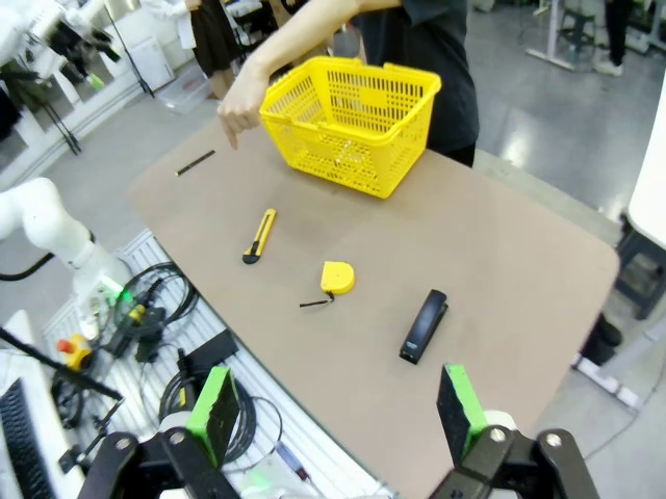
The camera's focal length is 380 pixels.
The knife at (258, 235) — depth (millimeters)? 786 mm
Say whether the spot at (302, 385) sits closer to the lens than the spot at (394, 19) does. yes
Does the camera see the spot at (63, 178) from a shorter distance than the spot at (612, 281)? no
Is the spot at (211, 231) less than 380 mm away from where the picture was taken? no
Distance of the spot at (282, 345) from the lens (millimeters)? 639 mm
the depth at the spot at (230, 251) (millimeters)? 788 mm
